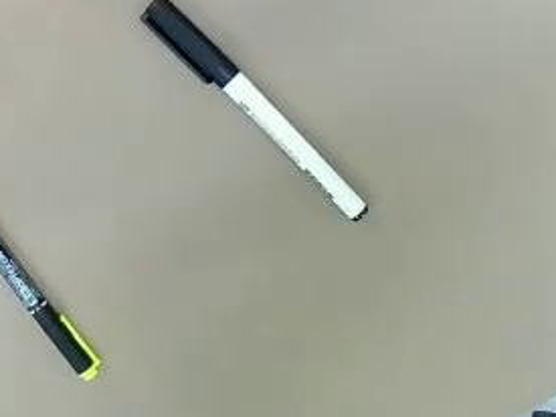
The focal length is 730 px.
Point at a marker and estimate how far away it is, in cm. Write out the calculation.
Location: (162, 17)
Edges: (149, 4), (361, 215)
Span in pixels = √((361 − 149)² + (215 − 4)²) = 299 px
Actual span ≈ 13.8 cm
Depth = focal length × actual span / span in pixels = 730 × 13.8 / 299 = 33.7 cm
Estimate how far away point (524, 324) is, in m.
0.352
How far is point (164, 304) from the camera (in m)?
0.374
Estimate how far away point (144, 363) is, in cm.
38.7
